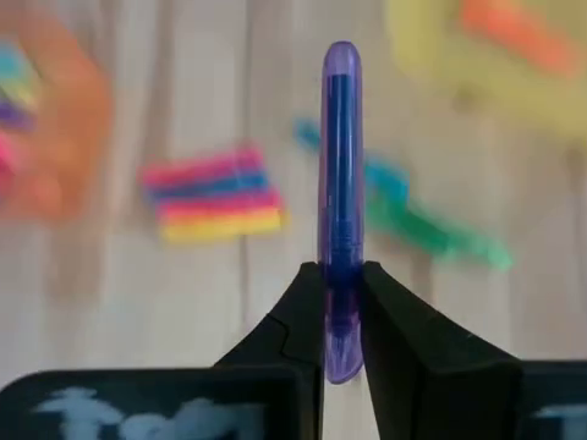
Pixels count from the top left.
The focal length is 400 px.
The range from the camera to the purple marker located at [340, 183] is 9.8 cm.
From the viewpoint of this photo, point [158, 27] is 30.0 cm away.
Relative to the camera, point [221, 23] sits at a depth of 29.2 cm.
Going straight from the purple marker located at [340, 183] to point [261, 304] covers 17.3 cm.
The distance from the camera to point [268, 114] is 27.6 cm.
